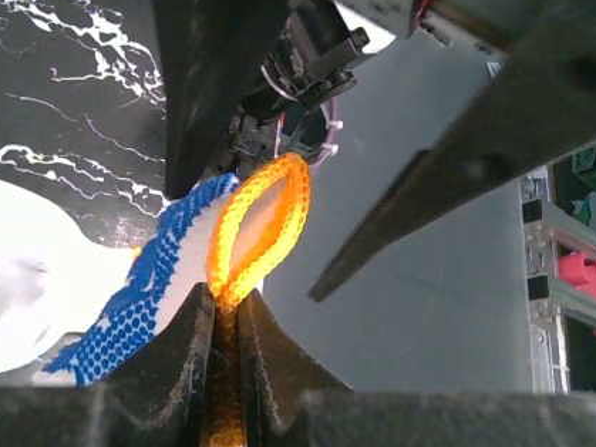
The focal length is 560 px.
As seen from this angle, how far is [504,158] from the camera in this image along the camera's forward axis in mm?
110

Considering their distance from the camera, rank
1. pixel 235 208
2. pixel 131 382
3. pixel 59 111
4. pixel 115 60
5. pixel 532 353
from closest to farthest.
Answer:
1. pixel 131 382
2. pixel 235 208
3. pixel 59 111
4. pixel 115 60
5. pixel 532 353

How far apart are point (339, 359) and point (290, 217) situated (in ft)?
1.350

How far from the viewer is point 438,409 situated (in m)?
0.035

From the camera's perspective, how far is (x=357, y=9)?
0.167 m

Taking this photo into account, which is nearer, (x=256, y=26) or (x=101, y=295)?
(x=256, y=26)

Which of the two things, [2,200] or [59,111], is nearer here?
[2,200]

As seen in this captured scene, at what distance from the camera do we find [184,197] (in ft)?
0.590

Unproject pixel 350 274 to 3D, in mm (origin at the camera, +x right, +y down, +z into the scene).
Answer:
(14, 14, 156)

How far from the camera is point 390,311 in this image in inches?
23.19

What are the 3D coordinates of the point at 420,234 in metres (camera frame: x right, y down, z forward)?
(0.137, 0.012, 0.654)

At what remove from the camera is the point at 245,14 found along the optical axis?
0.142 meters

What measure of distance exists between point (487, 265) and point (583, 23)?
676 millimetres

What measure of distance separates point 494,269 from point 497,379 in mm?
136

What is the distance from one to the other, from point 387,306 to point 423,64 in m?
0.341

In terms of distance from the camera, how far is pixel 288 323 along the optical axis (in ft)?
1.634

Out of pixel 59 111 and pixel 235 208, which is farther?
pixel 59 111

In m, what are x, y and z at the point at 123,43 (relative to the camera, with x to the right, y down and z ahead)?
(-0.150, -0.155, 0.465)

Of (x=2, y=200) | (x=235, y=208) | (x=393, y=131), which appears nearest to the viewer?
(x=235, y=208)

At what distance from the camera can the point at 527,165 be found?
0.109 metres

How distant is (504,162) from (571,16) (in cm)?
3.4

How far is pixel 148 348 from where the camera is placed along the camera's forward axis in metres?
0.096

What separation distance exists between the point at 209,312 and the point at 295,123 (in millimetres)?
467
